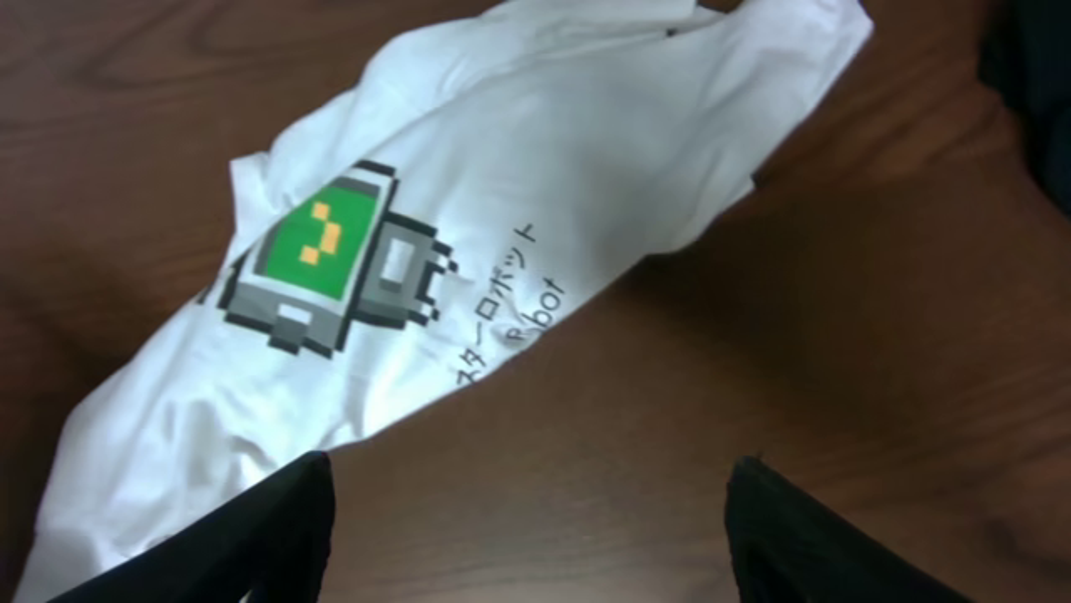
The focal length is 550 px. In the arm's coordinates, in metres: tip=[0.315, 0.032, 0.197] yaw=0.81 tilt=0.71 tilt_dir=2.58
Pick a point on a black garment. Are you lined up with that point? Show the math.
Black garment: pixel (1028, 44)
Where the gripper would land, going straight down: (595, 463)
Error right in the image ≈ 0.236 m
Error up in the image ≈ 0.219 m
Image right, in the arm's axes = (cos(yaw), sin(yaw)) = (cos(0.81), sin(0.81)) = (0.689, 0.724)
Image up, in the arm's axes = (-sin(yaw), cos(yaw)) = (-0.724, 0.689)
Move = error right * image right + error up * image up = 0.236 * (0.689, 0.724) + 0.219 * (-0.724, 0.689) = (0.004, 0.322) m
Goal = tip + move = (0.315, 0.032) + (0.004, 0.322) = (0.319, 0.354) m
Length of the move = sqrt(0.004^2 + 0.322^2) = 0.322 m
Lined up (within 0.02 m)? 0.322 >= 0.02, so no
